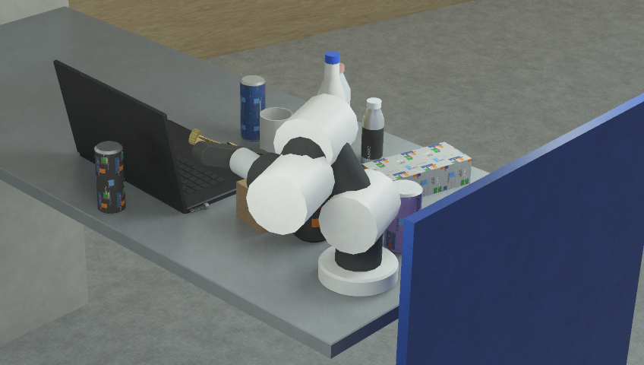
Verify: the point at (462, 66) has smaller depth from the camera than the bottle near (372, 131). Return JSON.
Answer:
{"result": false}
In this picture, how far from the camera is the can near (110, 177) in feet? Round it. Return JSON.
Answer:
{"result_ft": 8}
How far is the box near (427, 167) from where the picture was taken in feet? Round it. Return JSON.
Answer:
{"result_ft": 9}
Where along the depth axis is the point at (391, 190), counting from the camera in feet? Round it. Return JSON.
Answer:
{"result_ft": 8}
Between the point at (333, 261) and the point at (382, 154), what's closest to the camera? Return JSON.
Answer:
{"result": "point at (333, 261)"}
